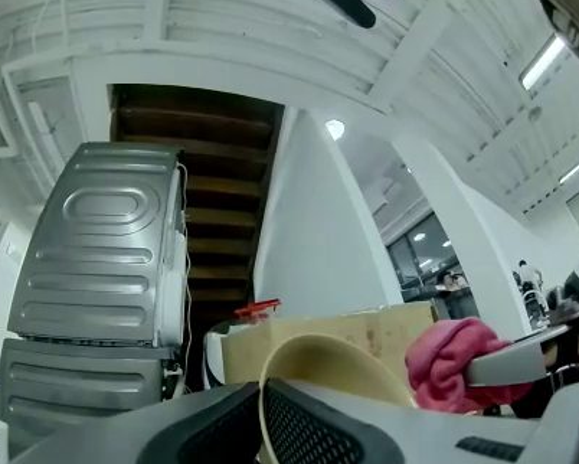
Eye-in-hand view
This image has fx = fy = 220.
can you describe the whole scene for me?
a dark gripper is at the rim of a cream-coloured bowl over a pale grey surface, with a cardboard box behind it and a pink cloth off to the right. in the background there's a tall silvery metal panel on the left, the underside of some dark steps, and white walls. the ceiling is white with beams and bright lights.
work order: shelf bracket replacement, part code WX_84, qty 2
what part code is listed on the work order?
WX_84
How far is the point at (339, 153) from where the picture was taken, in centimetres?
129.2 cm
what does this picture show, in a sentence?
it's a wide-angle view from a gripper at the edge of a cream bowl, with a pink fuzzy cloth and a cardboard box nearby in a white-walled indoor space.
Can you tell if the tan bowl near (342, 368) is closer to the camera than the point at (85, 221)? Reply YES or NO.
YES
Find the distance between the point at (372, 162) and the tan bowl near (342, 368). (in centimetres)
327.0 cm
